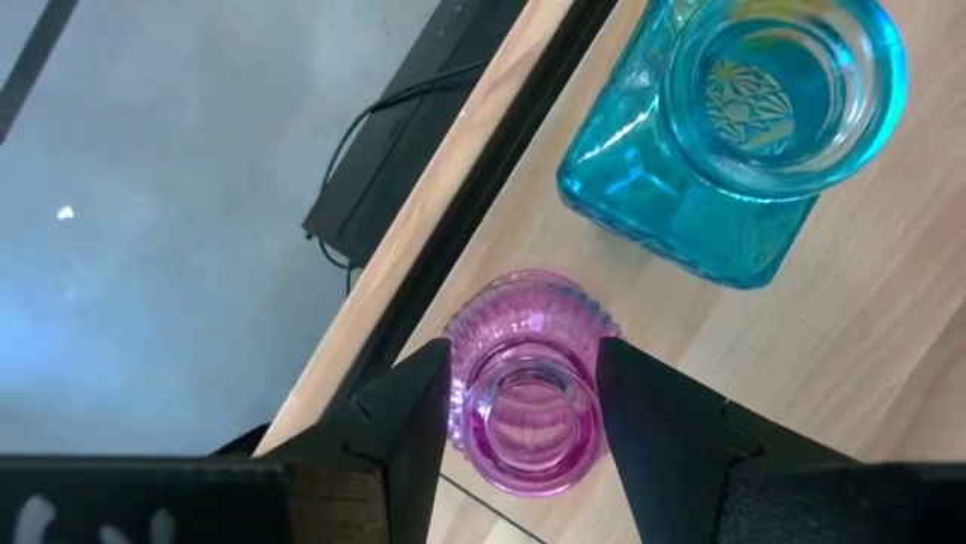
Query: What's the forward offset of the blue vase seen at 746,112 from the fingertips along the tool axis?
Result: 1cm along the approach axis.
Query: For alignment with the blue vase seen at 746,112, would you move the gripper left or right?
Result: Hmm, right.
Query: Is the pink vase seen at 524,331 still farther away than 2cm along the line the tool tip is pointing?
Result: no
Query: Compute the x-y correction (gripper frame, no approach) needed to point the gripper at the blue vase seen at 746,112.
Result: Go 4cm to the right and 5cm up.
